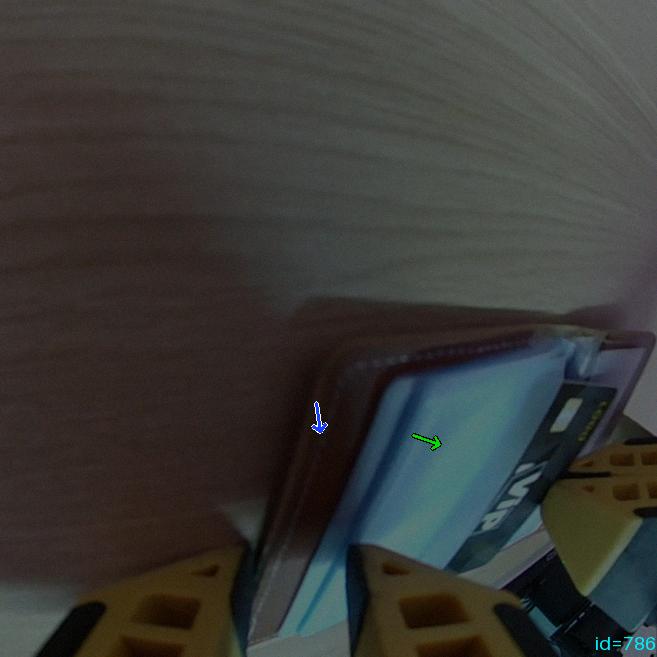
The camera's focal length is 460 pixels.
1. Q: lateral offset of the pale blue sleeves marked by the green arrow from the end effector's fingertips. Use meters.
0.026 right
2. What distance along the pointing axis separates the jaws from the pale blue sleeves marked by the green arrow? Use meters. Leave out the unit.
0.006
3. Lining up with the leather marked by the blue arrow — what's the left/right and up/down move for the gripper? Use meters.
0.002 right, then 0.039 up
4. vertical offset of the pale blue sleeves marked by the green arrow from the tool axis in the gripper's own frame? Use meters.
0.028 up
